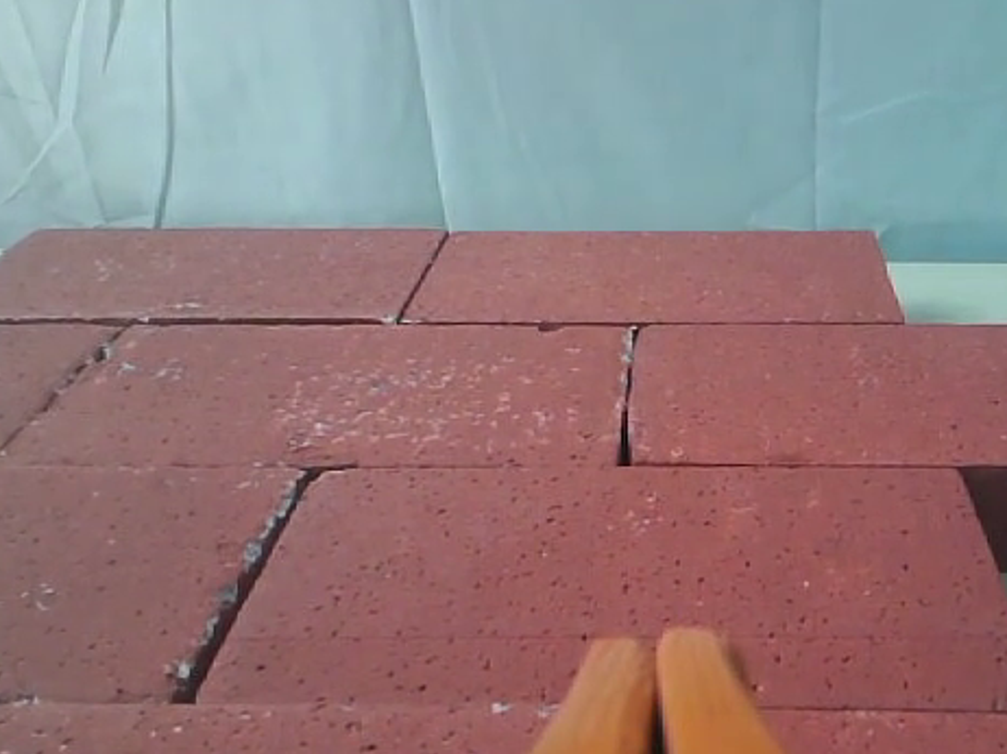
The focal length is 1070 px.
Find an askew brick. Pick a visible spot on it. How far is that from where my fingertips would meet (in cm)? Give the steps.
Where the fingertips would meet: pixel (662, 714), depth ≈ 12.0 cm
Askew brick: pixel (415, 585), depth ≈ 34.2 cm
Forward = object depth − fingertip depth = 34.2 − 12.0 = 22.2 cm
Right of the fingertips ≈ -7.9 cm
Down from the fingertips ≈ 1.8 cm
Total distance = √(forward² + right² + down²) = √(22.2² + (-7.9)² + 1.8²) = 23.6 cm
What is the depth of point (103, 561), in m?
0.355
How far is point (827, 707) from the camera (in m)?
0.296
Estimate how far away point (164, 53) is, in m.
0.681
